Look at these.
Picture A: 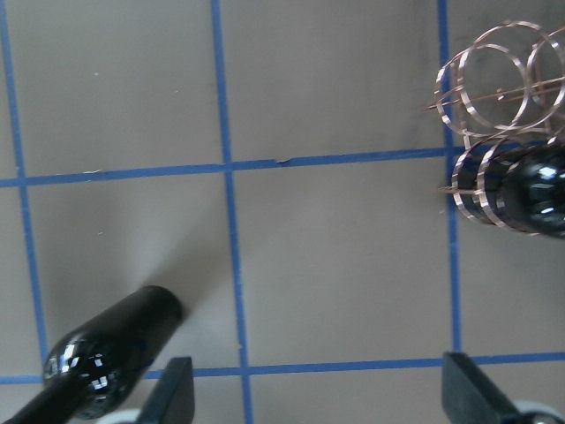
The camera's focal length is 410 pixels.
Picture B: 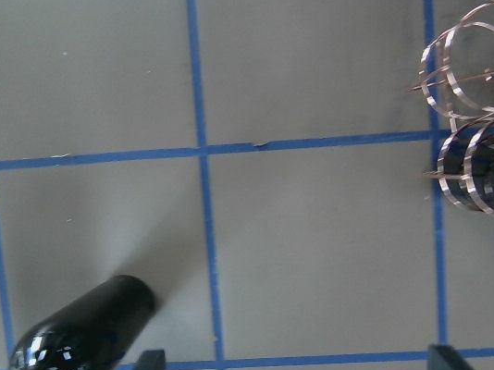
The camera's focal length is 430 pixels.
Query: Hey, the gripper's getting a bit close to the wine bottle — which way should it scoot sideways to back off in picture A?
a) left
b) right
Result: b
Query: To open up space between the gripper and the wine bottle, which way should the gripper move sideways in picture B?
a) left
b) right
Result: b
